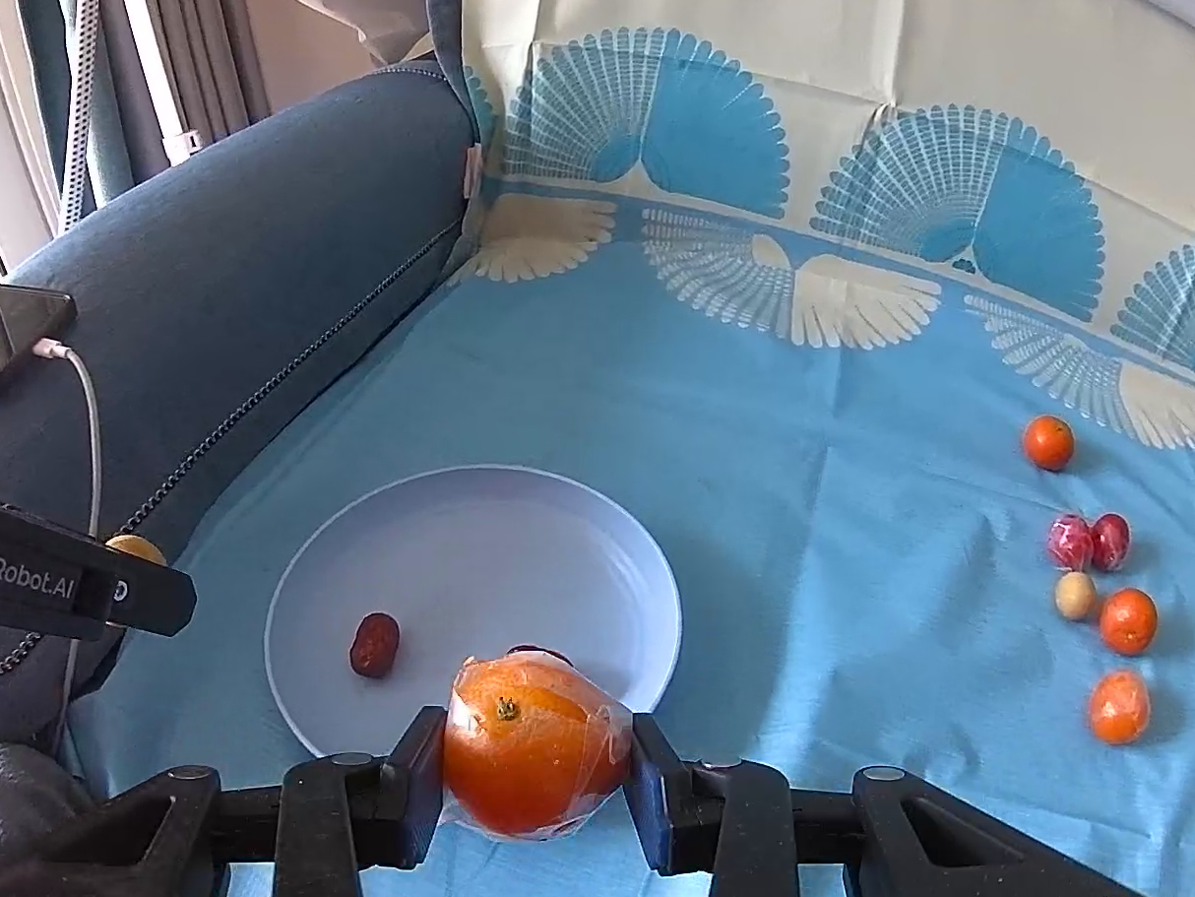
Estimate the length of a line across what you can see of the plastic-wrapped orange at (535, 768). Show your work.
Physical size ≈ 3.3 cm
Edges: (532, 838), (541, 650)
Size in the image = √((541 − 532)² + (838 − 650)²) = 188 px
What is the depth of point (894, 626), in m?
0.350
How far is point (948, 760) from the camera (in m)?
0.298
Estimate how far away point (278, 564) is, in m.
0.386
